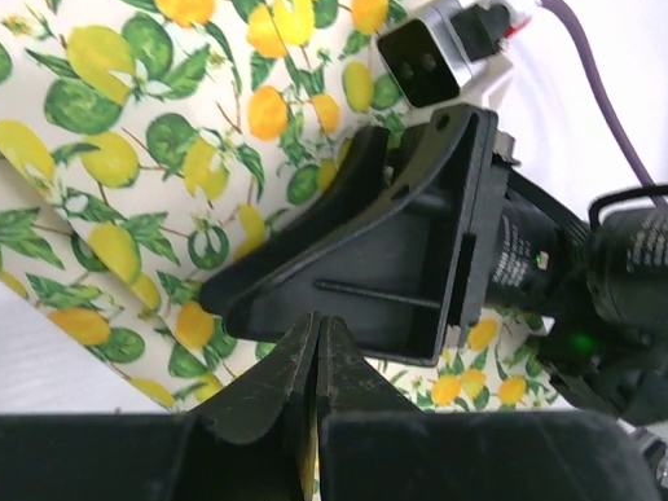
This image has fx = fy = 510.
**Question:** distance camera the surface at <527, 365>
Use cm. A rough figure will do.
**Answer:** Maybe 36 cm.

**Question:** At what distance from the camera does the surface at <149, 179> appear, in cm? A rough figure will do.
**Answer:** Approximately 20 cm.

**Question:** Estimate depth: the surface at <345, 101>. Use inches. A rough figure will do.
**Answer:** I'd say 10 in.

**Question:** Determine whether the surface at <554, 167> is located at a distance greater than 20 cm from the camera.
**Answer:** yes

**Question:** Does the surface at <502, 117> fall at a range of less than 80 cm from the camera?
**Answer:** yes

